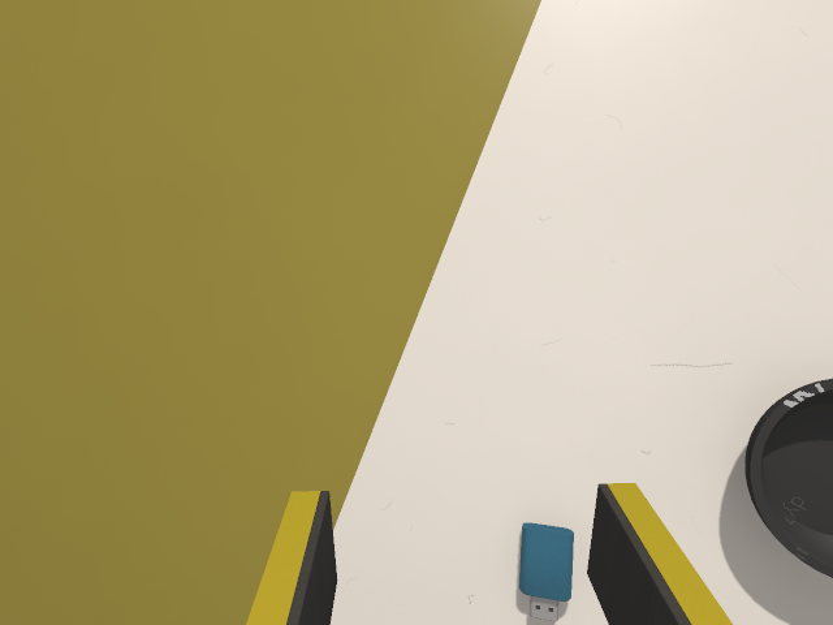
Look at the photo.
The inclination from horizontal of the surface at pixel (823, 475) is 0°.
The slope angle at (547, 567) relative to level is 0°.
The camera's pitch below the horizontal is 77°.
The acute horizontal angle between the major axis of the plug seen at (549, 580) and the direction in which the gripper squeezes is 85°.
